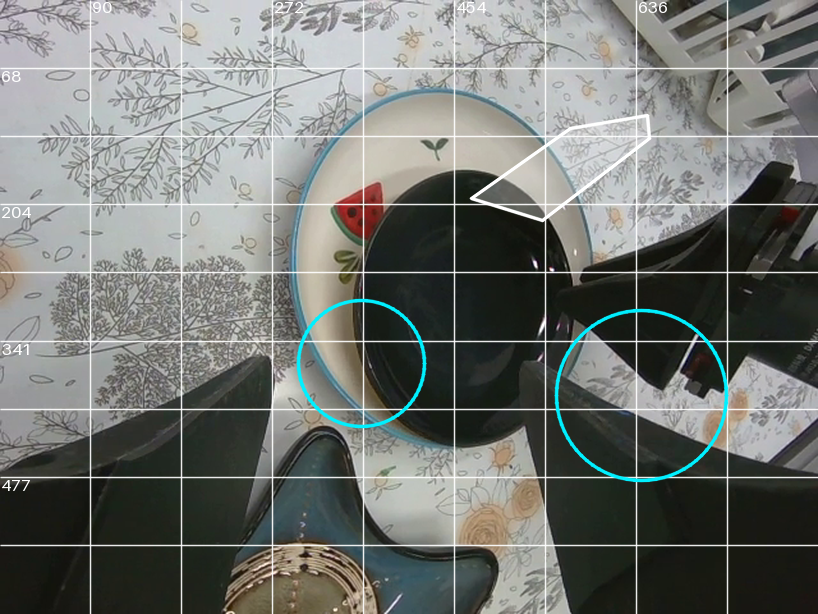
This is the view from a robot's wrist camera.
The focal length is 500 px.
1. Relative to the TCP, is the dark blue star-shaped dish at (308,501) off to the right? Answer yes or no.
no
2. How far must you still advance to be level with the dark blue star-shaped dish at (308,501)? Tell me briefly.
About 0.7 cm.
